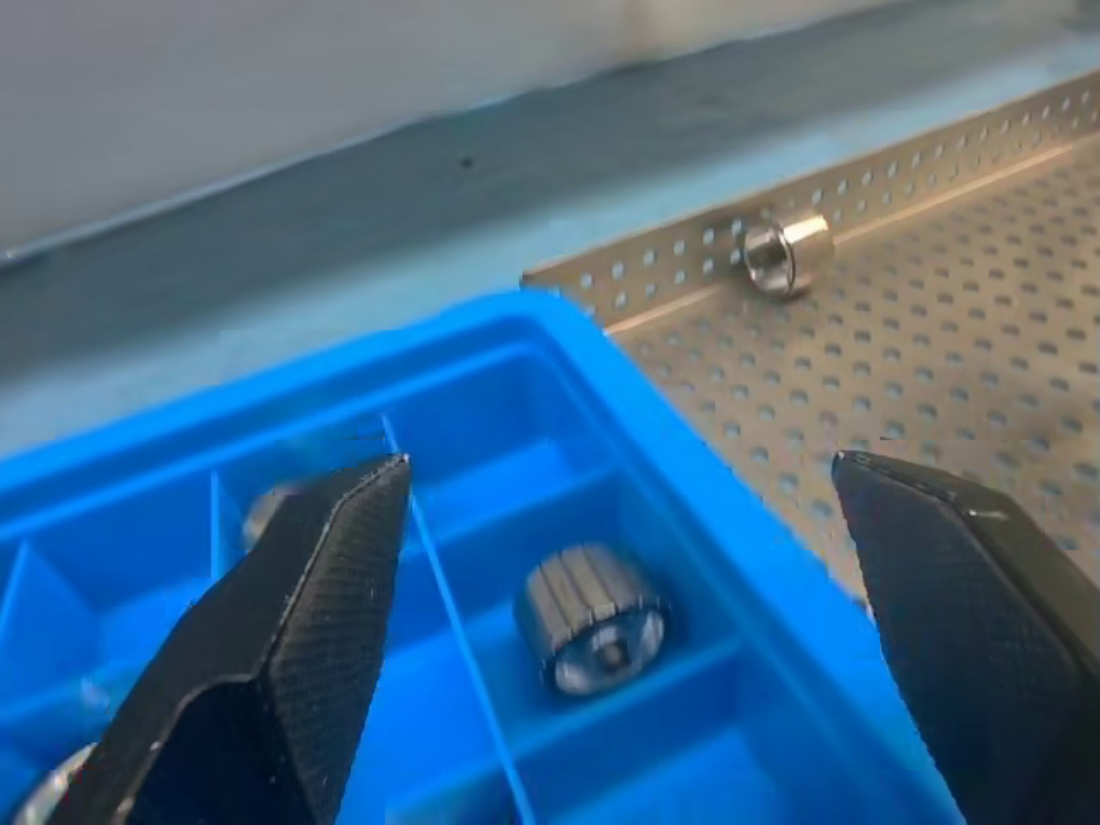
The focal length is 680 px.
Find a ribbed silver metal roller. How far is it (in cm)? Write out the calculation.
Pixel: (590, 614)
Endpoints: (530, 647), (654, 587)
Size in the image = sqrt((654 - 530)^2 + (647 - 587)^2) = 138 px
Actual size ≈ 3.1 cm
Distance from the camera = focal length * actual size / size in the image = 680 * 3.1 / 138 = 15.3 cm
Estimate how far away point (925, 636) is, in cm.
7.9
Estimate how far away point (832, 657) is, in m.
0.115
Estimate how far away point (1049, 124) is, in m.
0.349
